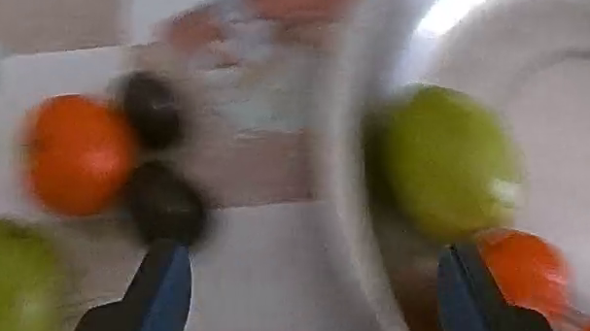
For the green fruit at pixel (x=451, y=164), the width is 1.5 inches.
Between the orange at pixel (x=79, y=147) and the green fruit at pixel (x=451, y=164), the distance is 4.1 inches.
